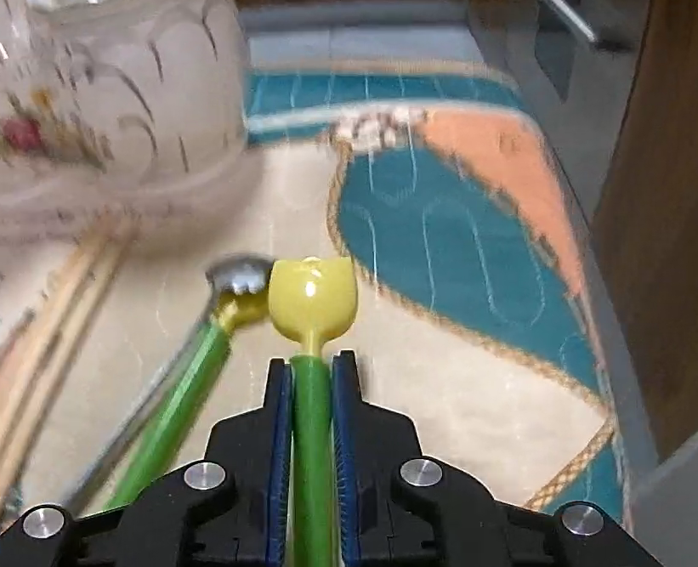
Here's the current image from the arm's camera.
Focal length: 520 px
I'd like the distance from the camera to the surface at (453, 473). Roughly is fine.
8 cm
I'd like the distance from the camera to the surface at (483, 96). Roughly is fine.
26 cm
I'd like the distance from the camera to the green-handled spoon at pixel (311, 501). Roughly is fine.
11 cm
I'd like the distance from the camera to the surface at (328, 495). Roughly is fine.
11 cm
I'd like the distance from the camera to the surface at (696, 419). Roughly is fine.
45 cm
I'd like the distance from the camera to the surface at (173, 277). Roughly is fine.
19 cm
